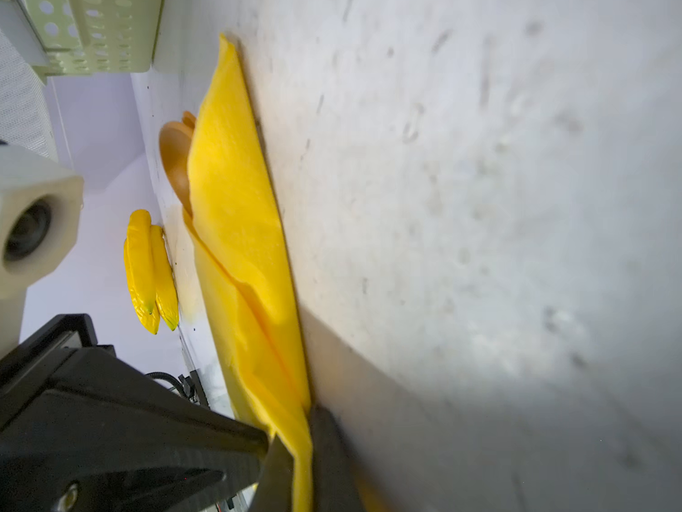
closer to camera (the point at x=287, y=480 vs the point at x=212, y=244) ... The point at x=287, y=480
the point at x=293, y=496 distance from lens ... 6.6 cm
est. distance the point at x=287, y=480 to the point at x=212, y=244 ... 6.7 cm
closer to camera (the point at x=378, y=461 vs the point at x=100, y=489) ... The point at x=378, y=461
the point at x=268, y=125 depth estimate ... 8.8 cm
